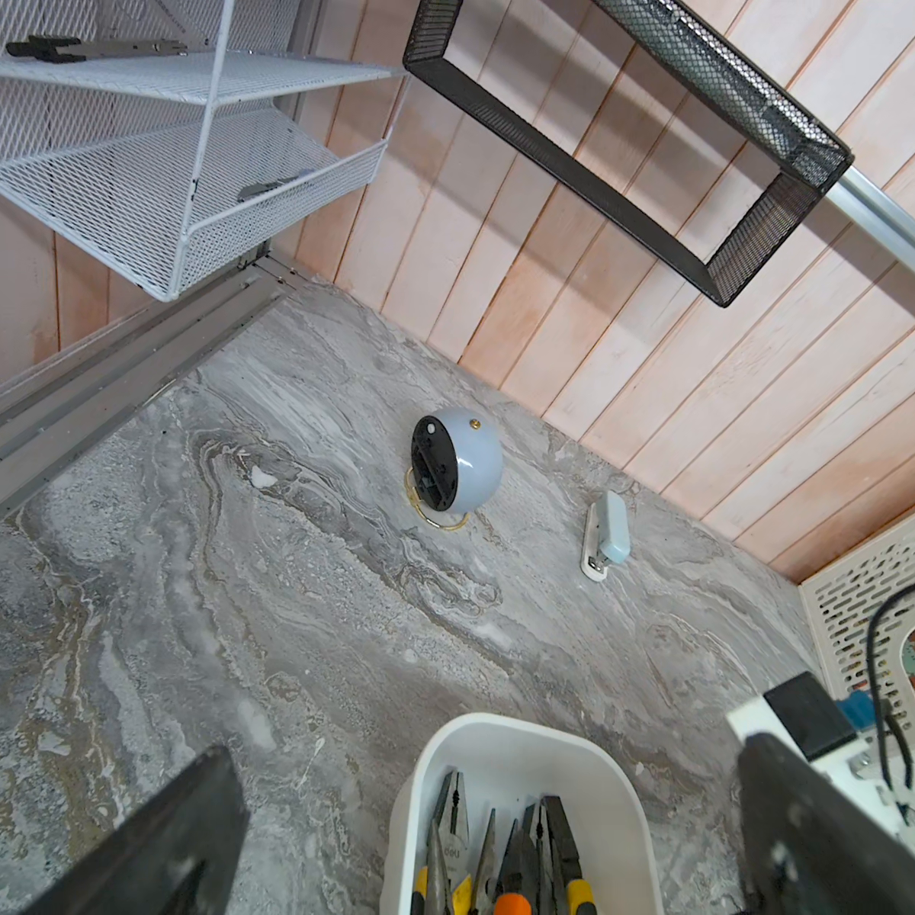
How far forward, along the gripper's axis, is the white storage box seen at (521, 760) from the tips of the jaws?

~16.2 cm

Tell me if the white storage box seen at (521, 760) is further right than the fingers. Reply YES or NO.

YES

